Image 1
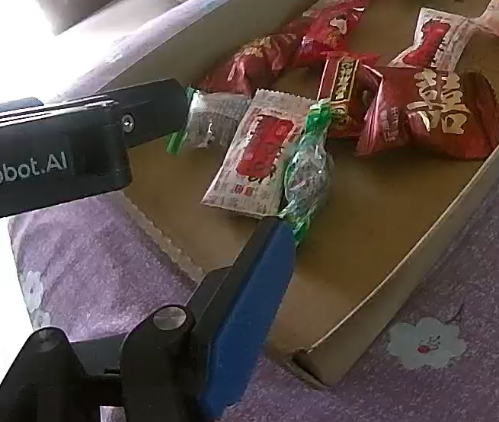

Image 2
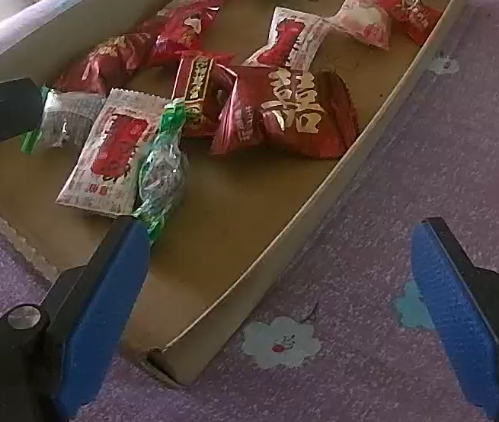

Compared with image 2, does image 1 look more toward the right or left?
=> left
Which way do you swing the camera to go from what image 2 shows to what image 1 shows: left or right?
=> left
